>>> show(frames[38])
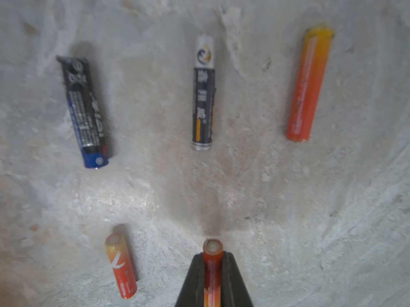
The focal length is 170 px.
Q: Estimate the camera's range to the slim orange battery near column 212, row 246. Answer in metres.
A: 0.085 m
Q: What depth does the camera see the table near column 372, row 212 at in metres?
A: 0.109 m
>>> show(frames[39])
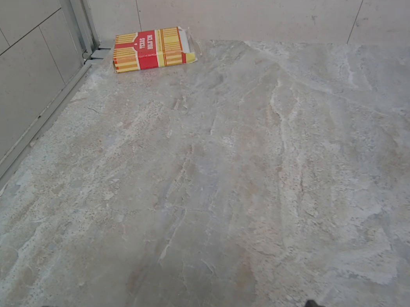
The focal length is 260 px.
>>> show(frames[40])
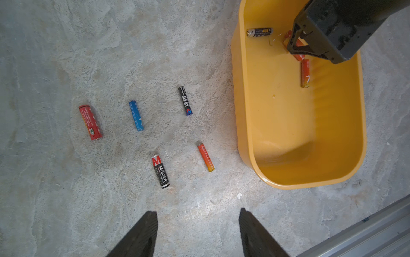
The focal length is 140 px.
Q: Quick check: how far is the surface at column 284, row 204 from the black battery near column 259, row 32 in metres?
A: 0.268 m
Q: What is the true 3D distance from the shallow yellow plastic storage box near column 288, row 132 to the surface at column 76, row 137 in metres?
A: 0.324 m
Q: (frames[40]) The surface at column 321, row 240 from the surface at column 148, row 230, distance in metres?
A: 0.321 m
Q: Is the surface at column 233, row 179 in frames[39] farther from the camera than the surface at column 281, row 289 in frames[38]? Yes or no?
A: yes
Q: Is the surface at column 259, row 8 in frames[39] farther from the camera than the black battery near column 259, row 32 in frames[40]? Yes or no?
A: yes
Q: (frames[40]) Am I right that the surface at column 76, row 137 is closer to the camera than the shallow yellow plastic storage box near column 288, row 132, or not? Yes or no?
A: yes
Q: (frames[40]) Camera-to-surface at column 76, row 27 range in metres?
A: 0.203 m
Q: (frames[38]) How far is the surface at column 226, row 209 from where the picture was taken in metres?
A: 0.104 m
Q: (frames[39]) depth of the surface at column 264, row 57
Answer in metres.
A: 0.338 m
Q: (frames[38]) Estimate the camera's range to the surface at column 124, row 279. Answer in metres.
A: 0.106 m
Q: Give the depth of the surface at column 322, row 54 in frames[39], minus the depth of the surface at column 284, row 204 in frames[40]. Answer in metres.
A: 0.098 m
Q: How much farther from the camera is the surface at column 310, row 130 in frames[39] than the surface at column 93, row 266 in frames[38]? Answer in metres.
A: 0.136 m
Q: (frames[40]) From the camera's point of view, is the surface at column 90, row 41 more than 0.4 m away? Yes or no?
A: no
